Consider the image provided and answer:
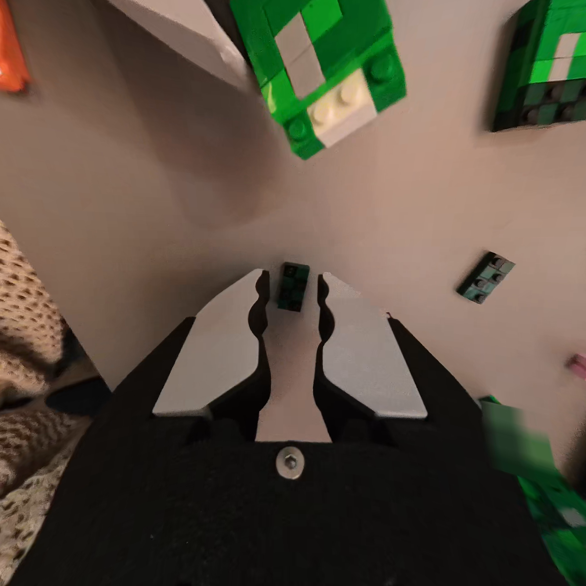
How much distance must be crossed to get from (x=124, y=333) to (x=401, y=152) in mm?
220

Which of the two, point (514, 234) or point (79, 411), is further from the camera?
point (79, 411)

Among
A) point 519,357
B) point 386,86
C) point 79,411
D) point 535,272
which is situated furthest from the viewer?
point 79,411

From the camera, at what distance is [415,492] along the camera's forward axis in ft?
0.149

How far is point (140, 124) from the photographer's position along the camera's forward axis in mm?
130

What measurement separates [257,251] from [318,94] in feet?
0.337

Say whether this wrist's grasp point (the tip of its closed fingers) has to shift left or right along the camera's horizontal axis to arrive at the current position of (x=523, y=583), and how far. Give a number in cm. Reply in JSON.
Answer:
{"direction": "right", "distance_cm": 3.4}

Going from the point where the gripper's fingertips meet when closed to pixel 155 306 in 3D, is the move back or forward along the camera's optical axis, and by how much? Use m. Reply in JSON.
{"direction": "forward", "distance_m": 0.032}

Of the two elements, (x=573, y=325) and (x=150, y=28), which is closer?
(x=150, y=28)

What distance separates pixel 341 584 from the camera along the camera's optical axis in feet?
0.119

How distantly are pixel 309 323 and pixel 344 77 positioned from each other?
0.142 metres

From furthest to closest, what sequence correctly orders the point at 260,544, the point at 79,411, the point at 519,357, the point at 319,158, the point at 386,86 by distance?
the point at 79,411
the point at 519,357
the point at 319,158
the point at 386,86
the point at 260,544

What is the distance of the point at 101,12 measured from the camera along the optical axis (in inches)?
4.40

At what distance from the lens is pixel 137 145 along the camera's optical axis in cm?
13.4

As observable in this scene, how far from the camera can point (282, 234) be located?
15.4 cm

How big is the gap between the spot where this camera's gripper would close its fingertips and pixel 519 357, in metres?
0.195

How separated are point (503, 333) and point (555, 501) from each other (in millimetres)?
104

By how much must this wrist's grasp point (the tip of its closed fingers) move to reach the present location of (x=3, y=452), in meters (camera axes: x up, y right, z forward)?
(-0.123, -0.207, 0.032)

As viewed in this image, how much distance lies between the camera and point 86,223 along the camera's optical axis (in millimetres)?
151

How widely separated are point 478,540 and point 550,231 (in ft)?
0.625

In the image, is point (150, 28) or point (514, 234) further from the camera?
point (514, 234)

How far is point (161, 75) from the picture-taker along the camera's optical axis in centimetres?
12.1

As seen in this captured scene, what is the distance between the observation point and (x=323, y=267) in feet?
0.537

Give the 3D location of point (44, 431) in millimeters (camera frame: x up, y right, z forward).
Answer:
(-118, -210, 208)

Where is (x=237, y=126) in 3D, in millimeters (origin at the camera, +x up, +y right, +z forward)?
(88, -29, 131)

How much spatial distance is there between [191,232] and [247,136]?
0.064 metres

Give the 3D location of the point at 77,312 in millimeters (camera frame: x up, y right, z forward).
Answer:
(-14, -155, 177)
